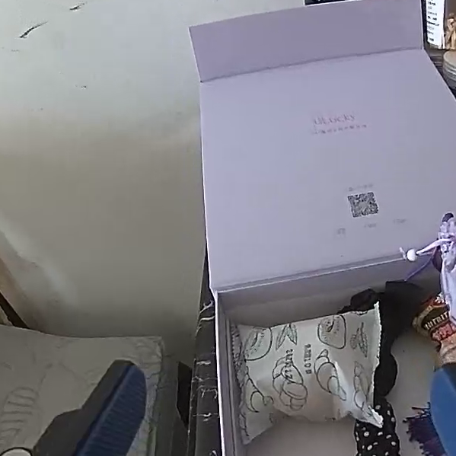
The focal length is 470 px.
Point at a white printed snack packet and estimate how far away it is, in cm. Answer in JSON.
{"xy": [310, 368], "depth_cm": 26.0}
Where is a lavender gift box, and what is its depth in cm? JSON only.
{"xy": [340, 148], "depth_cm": 36.5}
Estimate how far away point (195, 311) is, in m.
0.801
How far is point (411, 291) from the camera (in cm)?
32.1
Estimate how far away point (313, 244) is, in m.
0.319
